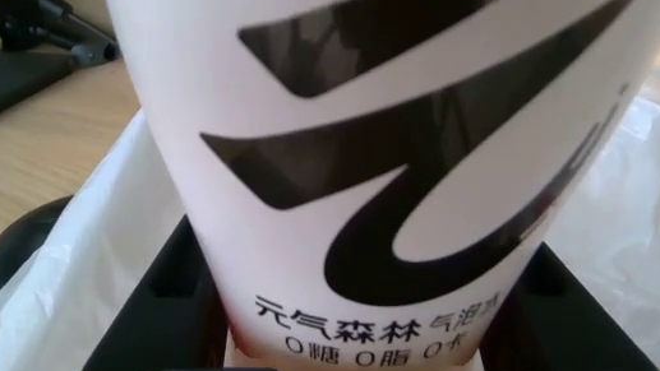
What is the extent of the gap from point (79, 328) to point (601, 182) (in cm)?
19.9

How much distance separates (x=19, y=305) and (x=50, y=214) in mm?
120

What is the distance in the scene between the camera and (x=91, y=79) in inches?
15.55

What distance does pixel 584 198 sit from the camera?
18.6 cm

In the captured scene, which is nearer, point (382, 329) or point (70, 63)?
point (382, 329)

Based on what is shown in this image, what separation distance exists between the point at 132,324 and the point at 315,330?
3.3 centimetres

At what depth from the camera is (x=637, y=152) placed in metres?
0.18

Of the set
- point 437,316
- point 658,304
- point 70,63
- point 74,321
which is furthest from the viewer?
point 70,63

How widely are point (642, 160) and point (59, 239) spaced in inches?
8.31

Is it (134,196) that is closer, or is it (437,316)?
(437,316)

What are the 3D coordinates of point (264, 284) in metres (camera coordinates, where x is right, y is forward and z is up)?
(-0.010, 0.066, -0.016)

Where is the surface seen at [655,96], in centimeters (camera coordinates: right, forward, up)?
(14.1, 18.6, 3.9)

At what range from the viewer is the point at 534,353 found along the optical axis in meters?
0.07

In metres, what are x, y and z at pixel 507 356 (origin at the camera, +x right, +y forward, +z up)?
(0.035, 0.083, -0.034)

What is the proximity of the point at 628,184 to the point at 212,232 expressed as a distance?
0.18 m

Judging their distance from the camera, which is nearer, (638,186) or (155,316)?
(155,316)

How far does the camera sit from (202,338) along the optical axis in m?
0.07

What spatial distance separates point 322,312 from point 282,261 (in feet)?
0.04

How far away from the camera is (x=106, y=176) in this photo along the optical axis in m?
0.10

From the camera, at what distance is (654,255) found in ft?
0.55

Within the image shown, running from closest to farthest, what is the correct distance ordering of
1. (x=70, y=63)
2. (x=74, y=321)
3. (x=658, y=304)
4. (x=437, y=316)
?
(x=437, y=316) → (x=74, y=321) → (x=658, y=304) → (x=70, y=63)

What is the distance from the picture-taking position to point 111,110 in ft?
1.13

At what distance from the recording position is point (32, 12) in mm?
427
